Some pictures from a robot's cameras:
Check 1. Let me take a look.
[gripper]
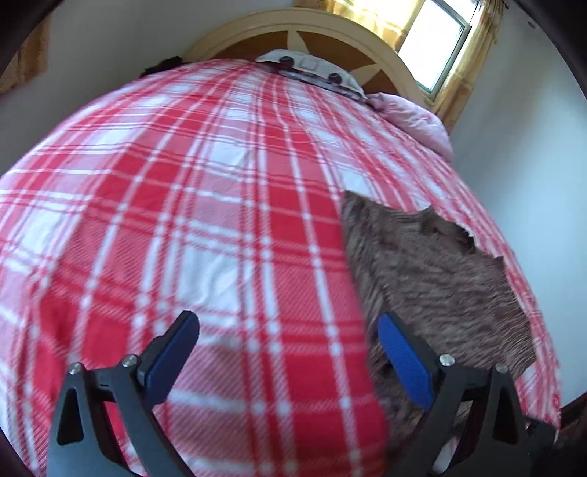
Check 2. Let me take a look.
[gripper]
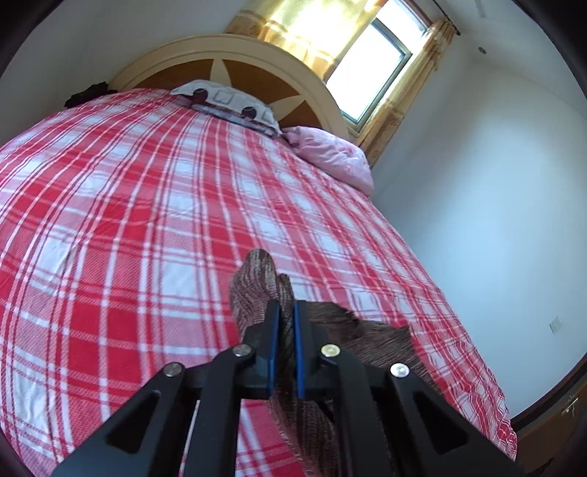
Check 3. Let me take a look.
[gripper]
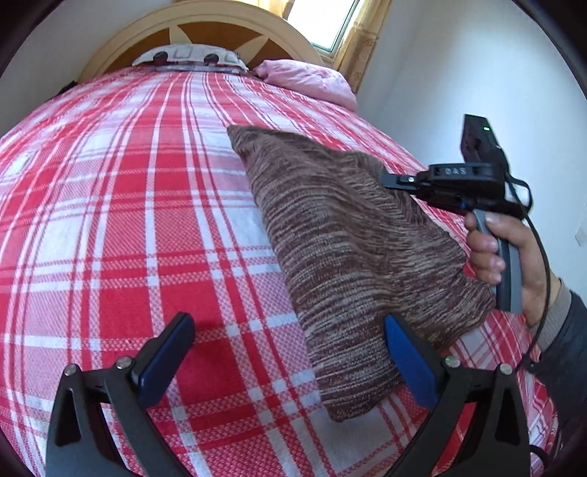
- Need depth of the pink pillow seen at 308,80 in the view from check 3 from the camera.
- approx. 38.0 inches
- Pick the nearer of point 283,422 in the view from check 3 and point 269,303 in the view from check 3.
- point 283,422 in the view from check 3
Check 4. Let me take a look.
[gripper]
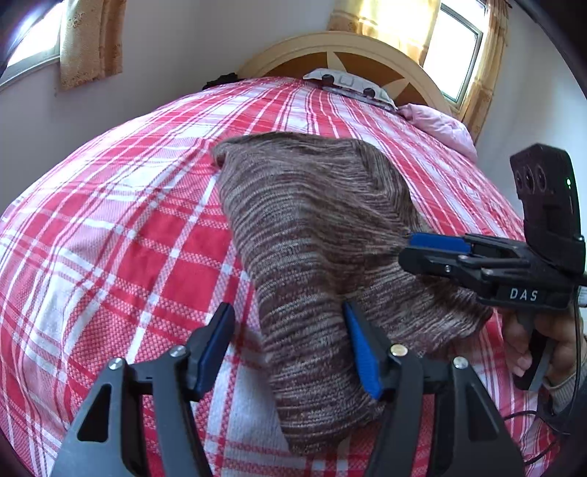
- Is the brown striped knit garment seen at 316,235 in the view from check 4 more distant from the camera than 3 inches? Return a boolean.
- true
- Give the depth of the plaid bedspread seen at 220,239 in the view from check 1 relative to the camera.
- approx. 6.6 inches
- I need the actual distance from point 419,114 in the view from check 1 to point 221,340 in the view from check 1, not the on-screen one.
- approx. 60.3 inches
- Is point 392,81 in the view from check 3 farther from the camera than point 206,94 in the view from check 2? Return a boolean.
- true
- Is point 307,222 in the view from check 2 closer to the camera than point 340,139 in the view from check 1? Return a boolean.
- false
